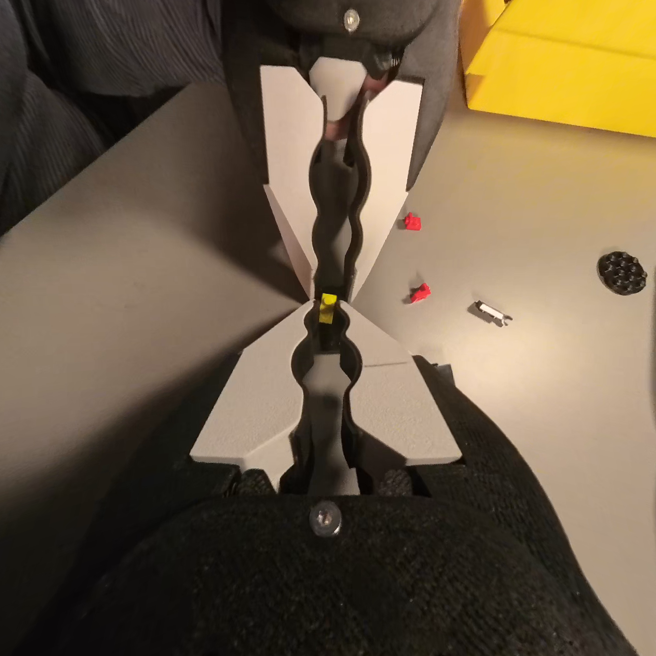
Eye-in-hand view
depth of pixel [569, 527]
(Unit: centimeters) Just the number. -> 14.7
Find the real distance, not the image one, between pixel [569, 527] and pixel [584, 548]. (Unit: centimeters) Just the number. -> 1.2
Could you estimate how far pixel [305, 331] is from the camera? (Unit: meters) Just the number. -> 0.108
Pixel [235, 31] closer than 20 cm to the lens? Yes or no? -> Yes
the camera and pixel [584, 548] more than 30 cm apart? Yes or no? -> No
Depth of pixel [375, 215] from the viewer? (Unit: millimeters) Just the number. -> 136
